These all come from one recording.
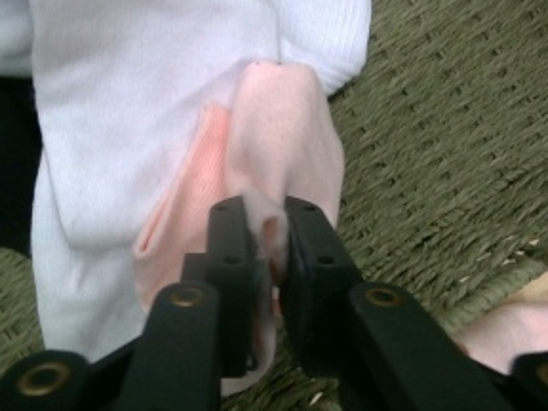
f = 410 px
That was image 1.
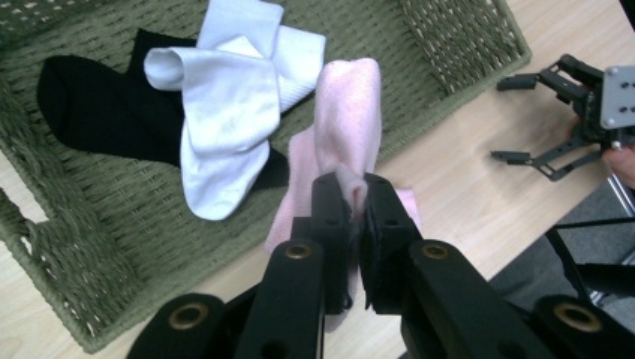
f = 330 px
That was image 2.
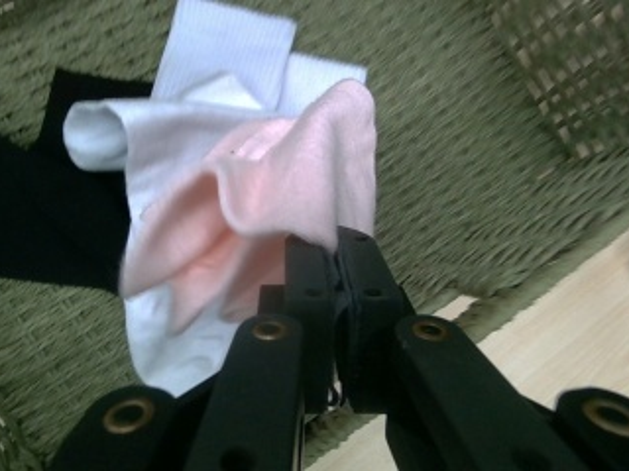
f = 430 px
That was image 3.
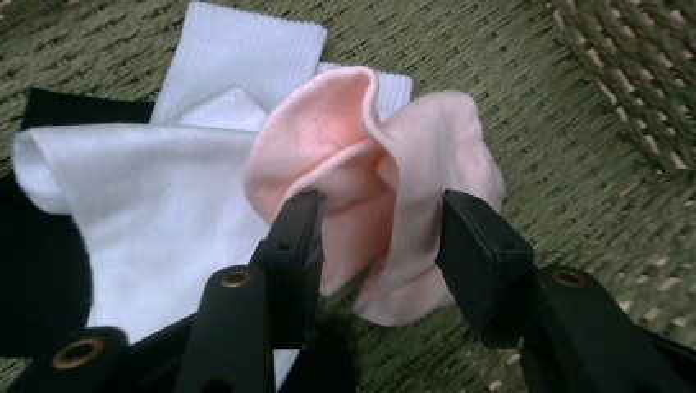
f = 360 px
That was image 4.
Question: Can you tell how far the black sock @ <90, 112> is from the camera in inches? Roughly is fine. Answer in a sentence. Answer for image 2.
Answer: The black sock @ <90, 112> has a depth from the camera of 11 inches.

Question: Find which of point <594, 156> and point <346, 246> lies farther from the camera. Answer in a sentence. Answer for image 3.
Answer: Seen from the camera, of point <594, 156> and point <346, 246> the further one is point <594, 156>.

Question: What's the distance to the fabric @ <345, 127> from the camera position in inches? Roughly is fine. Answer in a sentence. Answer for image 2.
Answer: Along the camera's viewing axis, the fabric @ <345, 127> is 5 inches out.

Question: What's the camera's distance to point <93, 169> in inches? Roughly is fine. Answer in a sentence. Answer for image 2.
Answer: From where the picture was taken, point <93, 169> is about 12 inches away.

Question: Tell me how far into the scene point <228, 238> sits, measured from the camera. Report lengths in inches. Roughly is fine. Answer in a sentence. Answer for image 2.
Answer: The camera is separated from point <228, 238> by 13 inches.

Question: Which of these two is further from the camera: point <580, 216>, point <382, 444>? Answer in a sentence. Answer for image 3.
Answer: Between point <580, 216> and point <382, 444>, the more distant from the lens is point <382, 444>.

